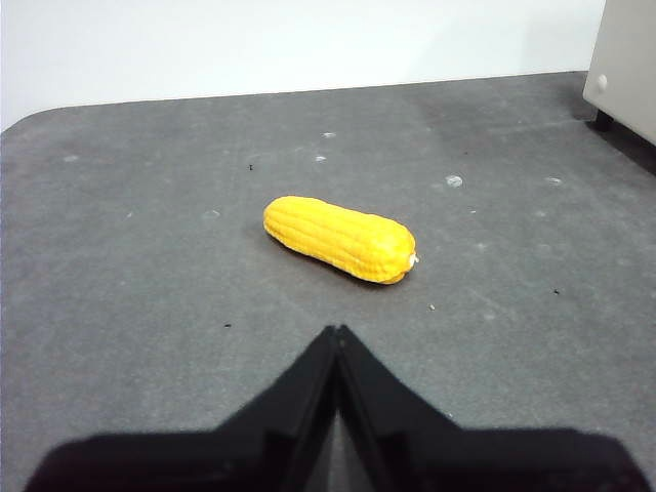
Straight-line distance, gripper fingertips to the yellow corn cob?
18.3 cm
